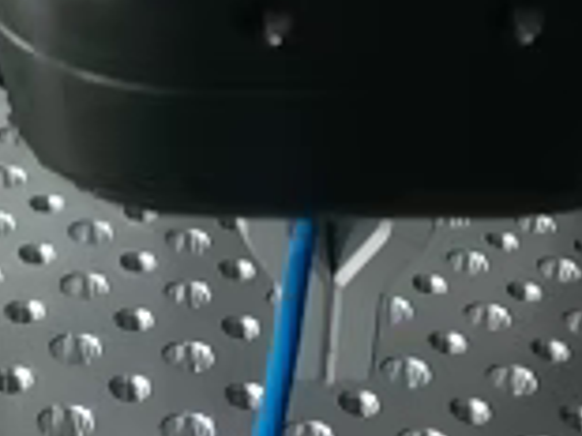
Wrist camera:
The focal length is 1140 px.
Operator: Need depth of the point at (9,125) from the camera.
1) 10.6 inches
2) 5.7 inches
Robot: 1)
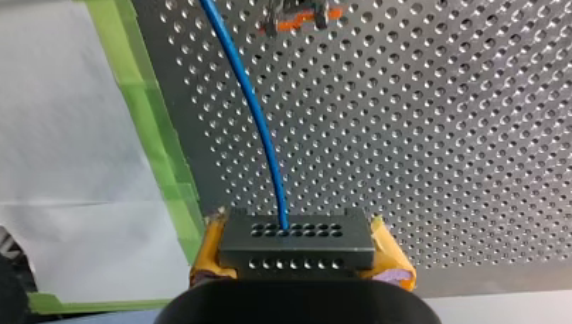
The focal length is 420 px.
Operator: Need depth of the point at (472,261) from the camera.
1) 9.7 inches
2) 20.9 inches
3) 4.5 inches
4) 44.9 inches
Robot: 2)
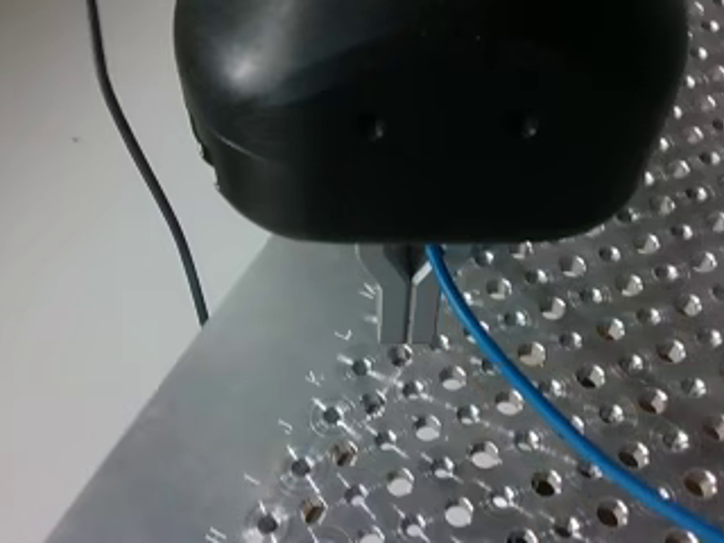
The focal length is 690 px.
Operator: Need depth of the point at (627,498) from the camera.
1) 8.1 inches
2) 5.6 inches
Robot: 1)
